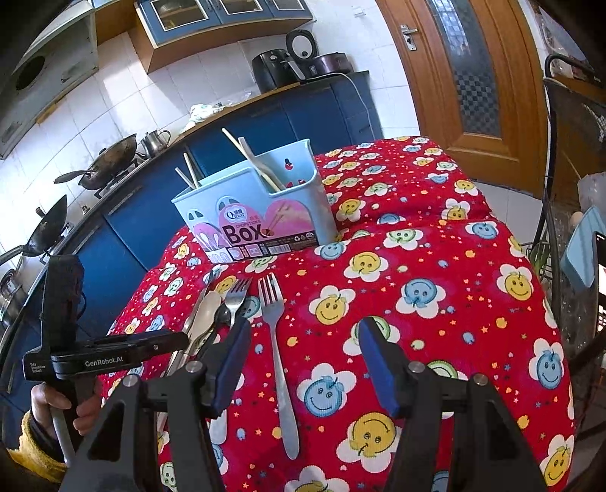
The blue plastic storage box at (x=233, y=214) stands four inches high.
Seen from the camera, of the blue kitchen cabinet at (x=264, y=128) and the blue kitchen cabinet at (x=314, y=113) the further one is the blue kitchen cabinet at (x=314, y=113).
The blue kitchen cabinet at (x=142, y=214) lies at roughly twenty-five inches from the camera.
